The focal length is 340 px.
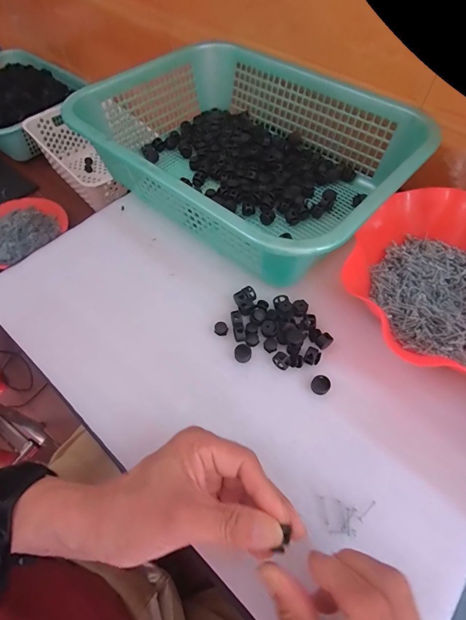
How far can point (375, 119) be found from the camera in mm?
432

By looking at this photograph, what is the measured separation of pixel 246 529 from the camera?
201 mm

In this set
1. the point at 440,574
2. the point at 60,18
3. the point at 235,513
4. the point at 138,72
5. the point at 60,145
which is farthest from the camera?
the point at 60,18

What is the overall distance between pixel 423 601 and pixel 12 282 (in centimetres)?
48.3

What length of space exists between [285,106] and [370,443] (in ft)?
1.548

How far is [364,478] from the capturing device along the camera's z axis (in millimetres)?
278

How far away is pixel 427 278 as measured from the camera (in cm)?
35.3

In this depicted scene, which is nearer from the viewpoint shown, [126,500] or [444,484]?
[126,500]

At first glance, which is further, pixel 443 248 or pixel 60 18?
pixel 60 18

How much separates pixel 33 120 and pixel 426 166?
32.44 inches

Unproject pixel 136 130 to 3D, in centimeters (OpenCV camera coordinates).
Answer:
(-14.3, -26.7, 49.8)

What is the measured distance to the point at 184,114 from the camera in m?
0.543

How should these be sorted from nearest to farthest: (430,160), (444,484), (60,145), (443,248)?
(444,484) < (443,248) < (430,160) < (60,145)

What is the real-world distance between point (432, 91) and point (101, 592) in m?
0.638

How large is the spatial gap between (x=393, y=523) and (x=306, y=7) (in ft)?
1.835

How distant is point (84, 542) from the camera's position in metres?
0.206

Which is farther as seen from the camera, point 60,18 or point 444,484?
point 60,18

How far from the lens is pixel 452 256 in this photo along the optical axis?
0.373m

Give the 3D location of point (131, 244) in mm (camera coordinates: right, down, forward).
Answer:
(-126, -81, 416)

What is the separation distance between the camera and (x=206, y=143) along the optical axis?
0.506m

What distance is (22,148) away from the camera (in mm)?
832

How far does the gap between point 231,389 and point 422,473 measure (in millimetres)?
177

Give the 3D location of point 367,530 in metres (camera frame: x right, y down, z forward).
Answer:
(0.104, 0.170, 0.259)
